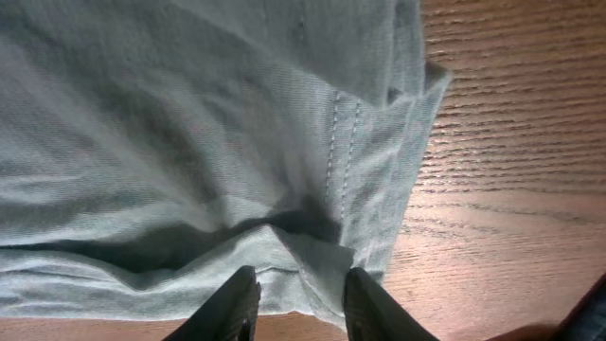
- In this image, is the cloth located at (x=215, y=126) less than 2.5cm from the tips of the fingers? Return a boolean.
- false
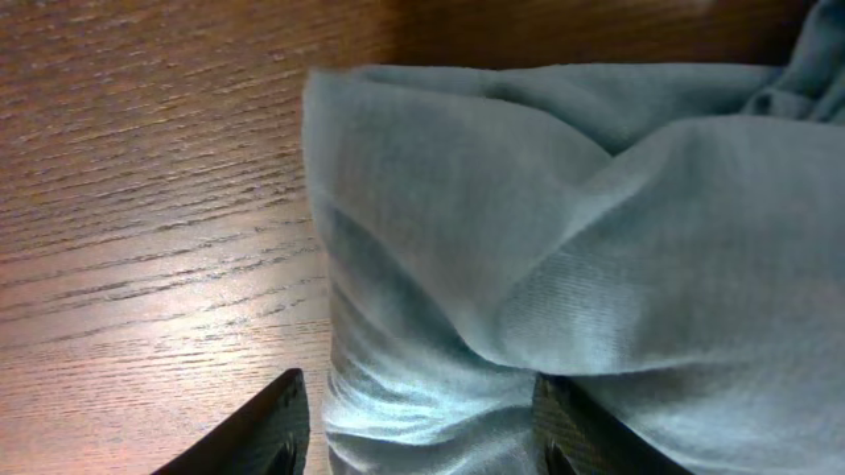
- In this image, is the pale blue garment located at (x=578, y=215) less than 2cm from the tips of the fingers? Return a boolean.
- false
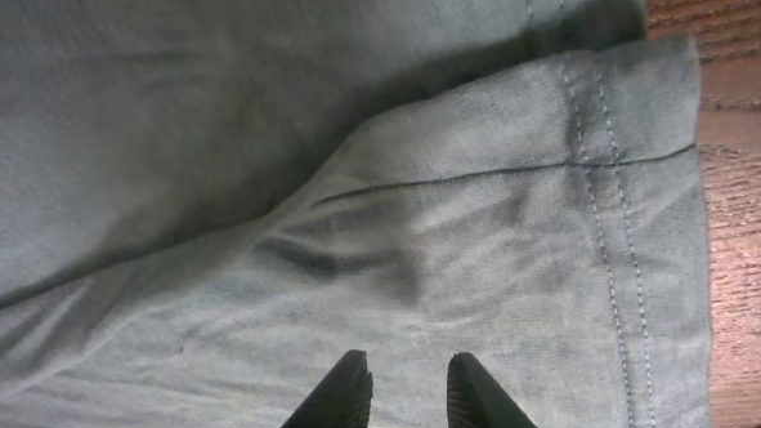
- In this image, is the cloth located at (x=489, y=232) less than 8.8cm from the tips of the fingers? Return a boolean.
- true
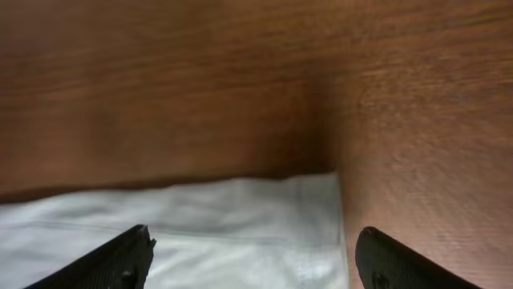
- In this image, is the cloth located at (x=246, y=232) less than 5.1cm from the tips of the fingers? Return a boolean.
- true
